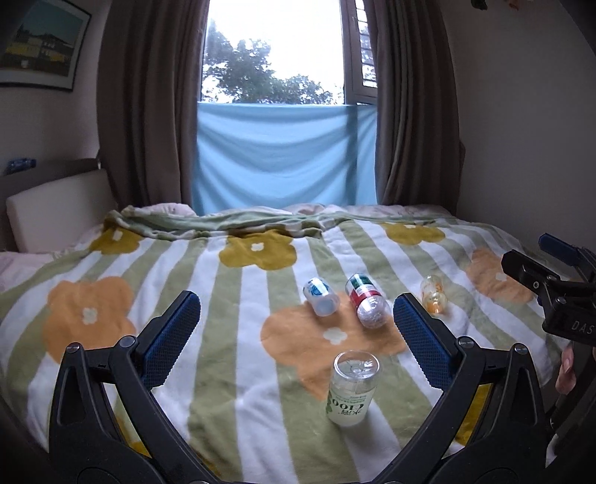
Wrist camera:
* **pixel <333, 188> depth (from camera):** 125.4cm.
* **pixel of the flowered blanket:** <224, 320>
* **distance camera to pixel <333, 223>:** 83.9cm.
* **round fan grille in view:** N.
